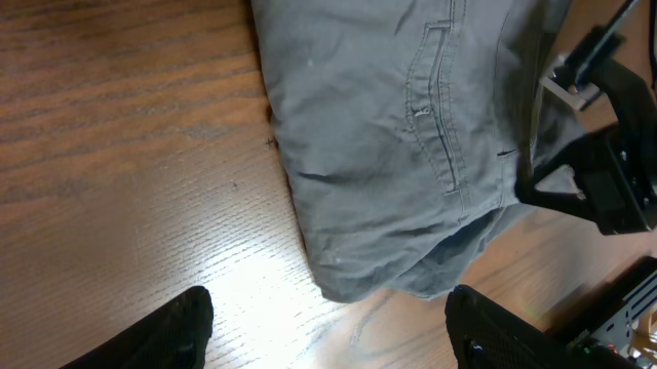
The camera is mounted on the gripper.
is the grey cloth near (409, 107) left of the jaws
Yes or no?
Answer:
no
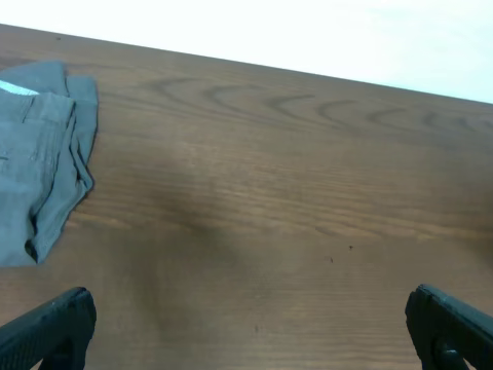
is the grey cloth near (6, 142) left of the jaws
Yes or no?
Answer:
yes
